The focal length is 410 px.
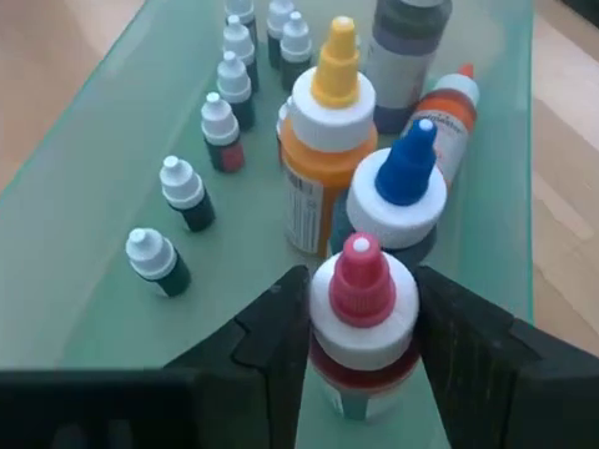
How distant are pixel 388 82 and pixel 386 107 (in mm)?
17

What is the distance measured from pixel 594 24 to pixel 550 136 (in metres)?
0.132

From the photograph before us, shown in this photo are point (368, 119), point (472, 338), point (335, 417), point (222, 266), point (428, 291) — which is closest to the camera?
point (472, 338)

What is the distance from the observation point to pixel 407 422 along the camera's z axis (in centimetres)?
16.6

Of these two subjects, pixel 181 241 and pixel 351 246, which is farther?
pixel 181 241

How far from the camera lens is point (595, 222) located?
0.216 metres

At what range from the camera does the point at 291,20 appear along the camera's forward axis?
0.721ft

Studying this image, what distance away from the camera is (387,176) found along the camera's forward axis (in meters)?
0.102

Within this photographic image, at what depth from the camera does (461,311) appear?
0.240 ft

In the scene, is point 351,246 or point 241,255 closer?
point 351,246

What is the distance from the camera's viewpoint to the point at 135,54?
0.189 metres

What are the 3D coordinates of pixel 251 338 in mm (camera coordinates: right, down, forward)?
(-8, 19, 66)

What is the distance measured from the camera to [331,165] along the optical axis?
13.7cm

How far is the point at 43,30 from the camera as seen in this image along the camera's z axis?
0.280 metres

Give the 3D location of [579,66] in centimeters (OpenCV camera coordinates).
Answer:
(20.1, -11.3, 27.5)

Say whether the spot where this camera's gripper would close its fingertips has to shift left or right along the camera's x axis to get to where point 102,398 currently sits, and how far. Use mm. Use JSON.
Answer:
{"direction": "left", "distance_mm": 35}

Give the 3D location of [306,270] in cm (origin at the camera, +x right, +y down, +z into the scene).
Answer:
(0.2, 1.2, 10.3)

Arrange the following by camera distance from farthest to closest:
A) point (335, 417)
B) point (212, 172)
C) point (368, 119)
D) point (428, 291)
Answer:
point (212, 172)
point (335, 417)
point (368, 119)
point (428, 291)

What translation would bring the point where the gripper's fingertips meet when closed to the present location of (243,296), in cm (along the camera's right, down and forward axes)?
(-4.3, 1.5, 8.3)

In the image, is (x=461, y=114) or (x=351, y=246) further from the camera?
(x=461, y=114)

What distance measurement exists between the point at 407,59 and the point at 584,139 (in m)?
0.142

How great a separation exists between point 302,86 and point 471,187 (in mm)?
127

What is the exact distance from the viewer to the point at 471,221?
20.6cm

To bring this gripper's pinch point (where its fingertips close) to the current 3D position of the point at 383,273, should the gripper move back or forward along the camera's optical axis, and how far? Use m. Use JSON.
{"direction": "back", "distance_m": 0.026}

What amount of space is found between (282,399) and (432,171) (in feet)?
0.211

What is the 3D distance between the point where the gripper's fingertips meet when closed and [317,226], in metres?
0.067

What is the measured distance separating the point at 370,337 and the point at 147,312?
13.2 cm
